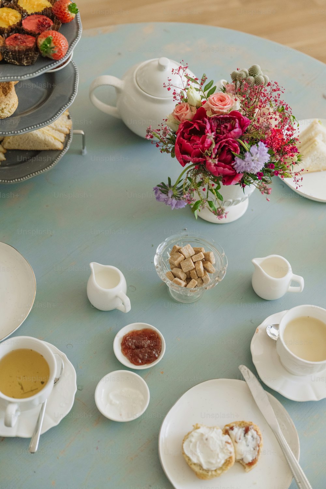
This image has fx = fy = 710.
**Compare the white vase at (x=229, y=204) with the scone half with cream at (x=208, y=451): which one is closer to the camera?**
the scone half with cream

**how far away is the silver spoon at (x=43, y=410) from the glass sugar bowl at (x=194, y=243)**
38.3 cm

**So how far away from us is the glass sugar bowl at (x=194, y=243) in this picture?**
122.0 cm

**What depth would a depth sensor at the camera report for the silver spoon at (x=43, y=410)?**
104.0 cm

**i need the depth for the flower arrangement at (x=225, y=138)**
106.2 cm

**what depth is the white teapot at (x=141, y=94) at**
128.5 cm

**Find the depth of the surface at (x=34, y=386).**
103.4 cm

